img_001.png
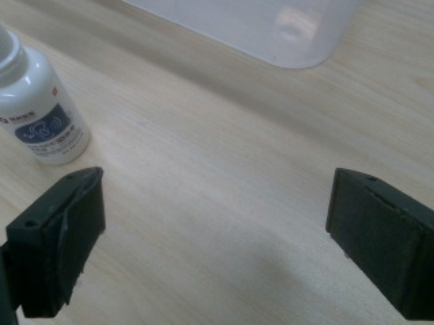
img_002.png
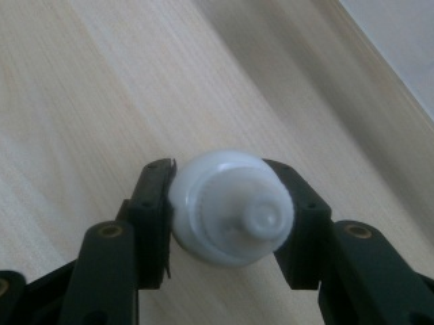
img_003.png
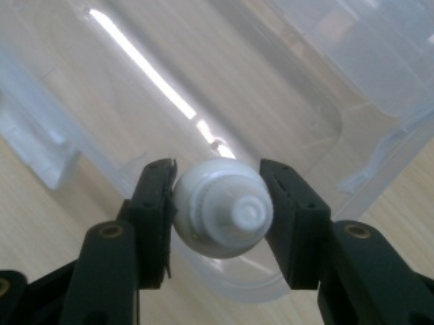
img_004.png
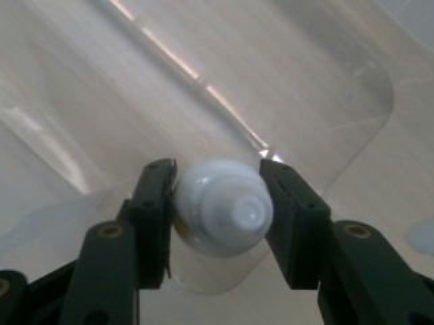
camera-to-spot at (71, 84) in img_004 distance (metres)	0.160
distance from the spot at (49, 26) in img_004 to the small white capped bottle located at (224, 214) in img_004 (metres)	0.156
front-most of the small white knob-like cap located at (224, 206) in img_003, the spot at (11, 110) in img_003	small white knob-like cap located at (224, 206) in img_003
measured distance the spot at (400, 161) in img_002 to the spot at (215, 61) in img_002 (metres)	0.092
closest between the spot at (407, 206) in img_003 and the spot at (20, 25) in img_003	spot at (20, 25) in img_003
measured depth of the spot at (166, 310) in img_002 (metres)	0.114
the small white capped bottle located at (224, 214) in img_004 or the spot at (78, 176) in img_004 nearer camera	small white capped bottle located at (224, 214) in img_004
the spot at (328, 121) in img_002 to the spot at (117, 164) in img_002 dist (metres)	0.092
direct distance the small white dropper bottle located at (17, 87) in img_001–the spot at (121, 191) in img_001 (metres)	0.063
